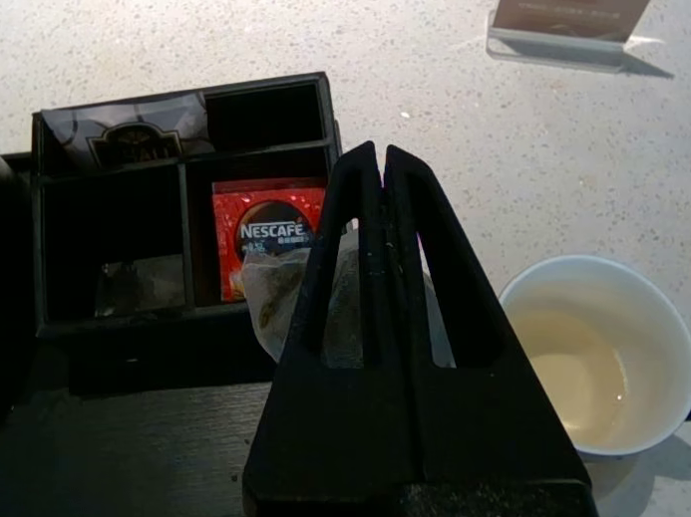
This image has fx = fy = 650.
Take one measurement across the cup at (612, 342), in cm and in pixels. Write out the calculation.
True size ≈ 8.8 cm
Edge pixels: (566, 256), (664, 440)
Size in the image = √((664 - 566)² + (440 - 256)²) = 208 px
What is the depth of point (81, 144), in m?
0.368
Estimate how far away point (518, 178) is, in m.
0.437
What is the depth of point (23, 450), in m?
0.369
